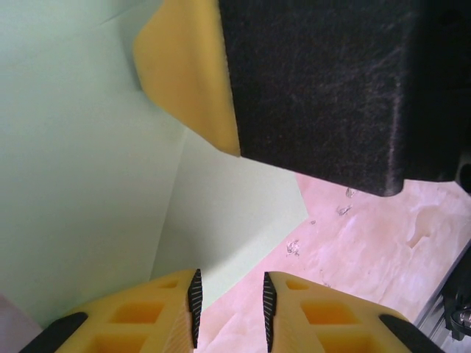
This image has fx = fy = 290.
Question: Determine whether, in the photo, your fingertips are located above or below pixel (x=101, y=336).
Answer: The fingertips appear above pixel (x=101, y=336) in the photo.

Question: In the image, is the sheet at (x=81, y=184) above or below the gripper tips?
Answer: The sheet at (x=81, y=184) appears above the gripper tips in the image.

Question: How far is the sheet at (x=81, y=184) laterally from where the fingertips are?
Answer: For the sheet at (x=81, y=184): 4.2 centimetres left.

